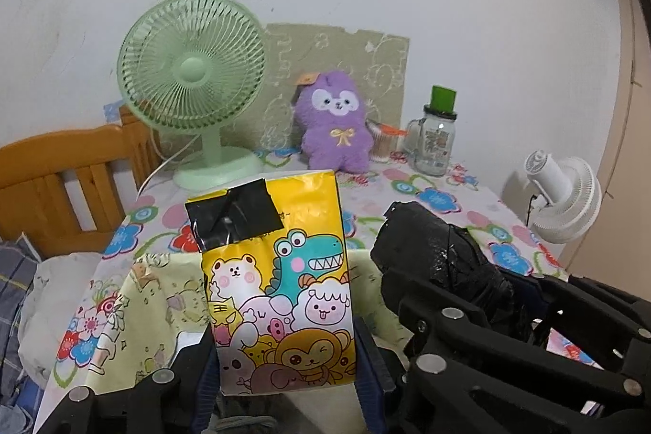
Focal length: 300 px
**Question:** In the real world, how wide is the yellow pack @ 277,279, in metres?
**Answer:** The span of the yellow pack @ 277,279 from edge to edge is 0.047 m.

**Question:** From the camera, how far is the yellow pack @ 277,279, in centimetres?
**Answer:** From the viewpoint of this photo, the yellow pack @ 277,279 is 9.2 cm away.

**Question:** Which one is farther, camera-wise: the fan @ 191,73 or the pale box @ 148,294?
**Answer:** Of the fan @ 191,73 and the pale box @ 148,294, the more distant from the viewpoint is the fan.

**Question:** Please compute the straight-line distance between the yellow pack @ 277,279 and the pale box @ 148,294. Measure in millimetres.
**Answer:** The yellow pack @ 277,279 and the pale box @ 148,294 sit about 149 mm from each other.

